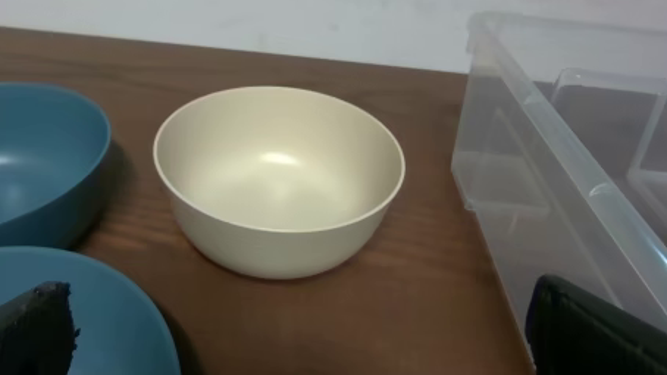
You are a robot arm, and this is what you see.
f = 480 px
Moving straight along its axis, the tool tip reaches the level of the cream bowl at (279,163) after 27 centimeters.
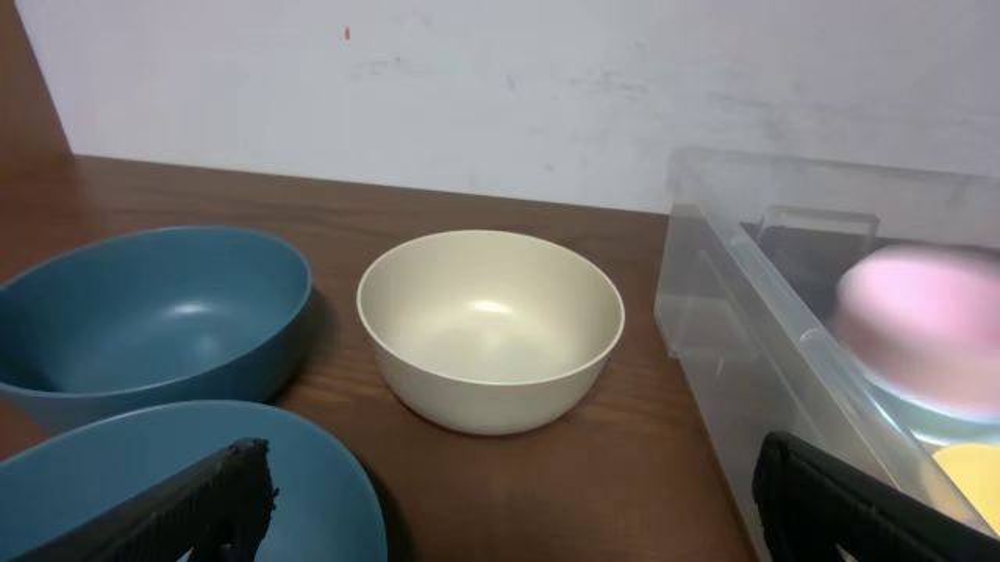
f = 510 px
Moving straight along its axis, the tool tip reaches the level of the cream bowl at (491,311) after 28 centimeters.
